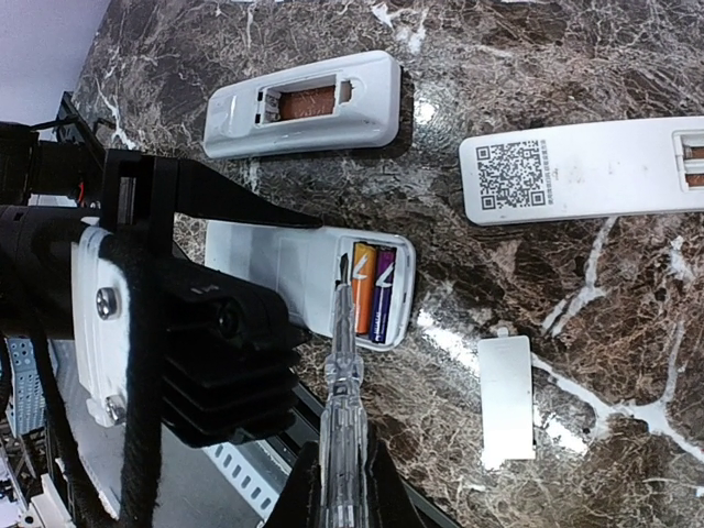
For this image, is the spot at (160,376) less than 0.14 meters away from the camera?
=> Yes
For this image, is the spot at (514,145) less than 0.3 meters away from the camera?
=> Yes
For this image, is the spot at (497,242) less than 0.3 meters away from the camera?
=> Yes
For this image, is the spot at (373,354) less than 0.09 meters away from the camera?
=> No
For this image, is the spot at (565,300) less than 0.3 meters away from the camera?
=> Yes
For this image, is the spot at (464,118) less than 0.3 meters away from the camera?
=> Yes
